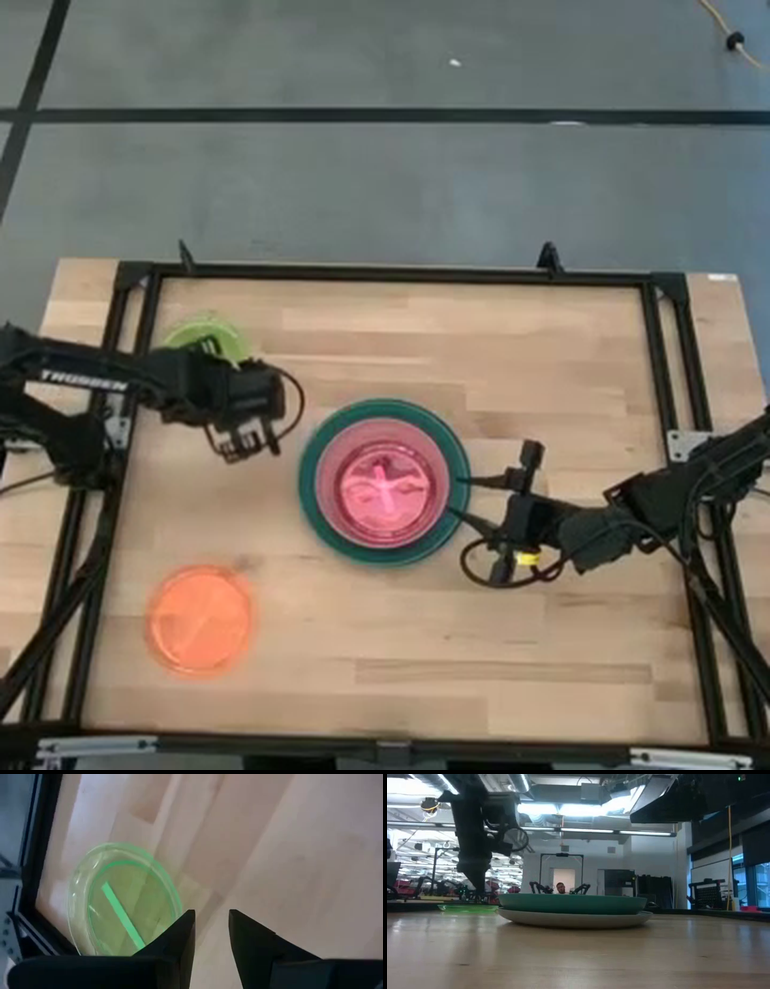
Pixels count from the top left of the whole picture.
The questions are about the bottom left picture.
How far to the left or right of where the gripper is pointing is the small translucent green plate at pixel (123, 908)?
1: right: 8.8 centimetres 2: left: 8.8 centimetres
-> 2
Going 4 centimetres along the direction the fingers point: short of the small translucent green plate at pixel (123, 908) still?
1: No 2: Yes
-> 2
